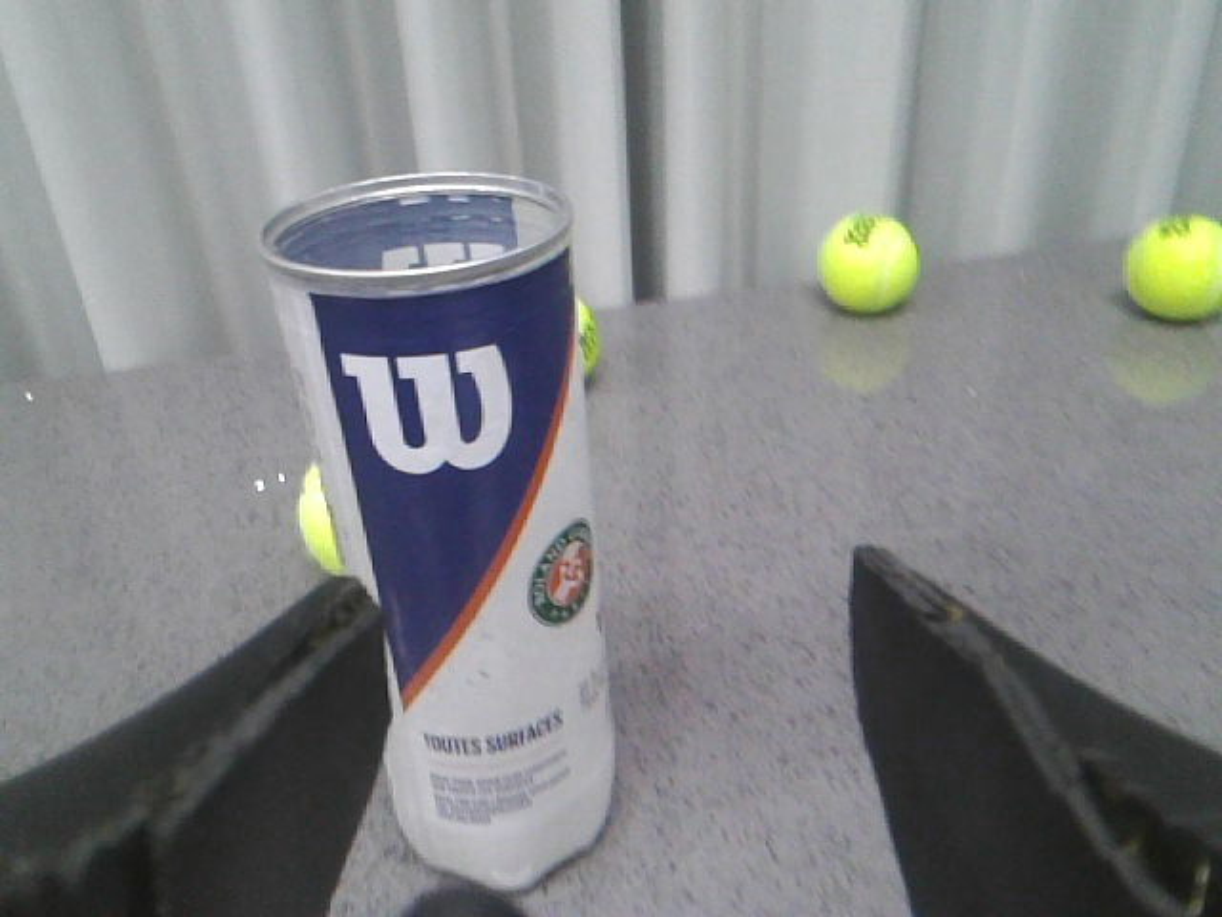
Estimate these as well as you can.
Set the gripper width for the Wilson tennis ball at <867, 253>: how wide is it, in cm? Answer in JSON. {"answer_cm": 6.7}
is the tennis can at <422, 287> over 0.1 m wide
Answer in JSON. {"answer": false}
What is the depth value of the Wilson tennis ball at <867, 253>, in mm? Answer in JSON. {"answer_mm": 632}
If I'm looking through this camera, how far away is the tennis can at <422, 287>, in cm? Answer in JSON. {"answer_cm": 19.2}
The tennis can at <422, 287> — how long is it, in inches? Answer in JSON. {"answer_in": 8.1}
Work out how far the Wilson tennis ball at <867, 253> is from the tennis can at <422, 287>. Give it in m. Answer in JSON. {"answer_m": 0.494}
